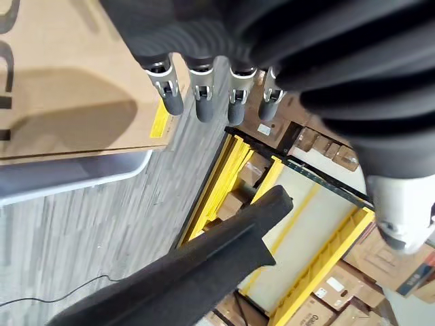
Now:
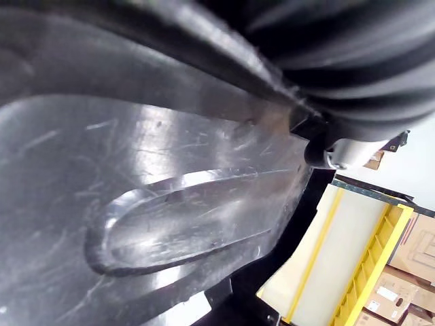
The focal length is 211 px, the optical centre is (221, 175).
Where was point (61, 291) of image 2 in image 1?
out of view
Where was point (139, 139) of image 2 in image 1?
out of view
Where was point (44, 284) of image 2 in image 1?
out of view
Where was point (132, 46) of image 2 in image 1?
out of view
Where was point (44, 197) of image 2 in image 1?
out of view
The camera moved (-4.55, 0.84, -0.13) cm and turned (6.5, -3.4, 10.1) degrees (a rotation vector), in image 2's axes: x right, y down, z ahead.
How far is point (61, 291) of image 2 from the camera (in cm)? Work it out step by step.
Same point in image 1: out of view, so can't triangulate
Depth by eye ≈ 7.1 cm
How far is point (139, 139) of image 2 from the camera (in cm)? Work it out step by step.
Same point in image 1: out of view, so can't triangulate
Depth by eye ≈ 7.0 cm
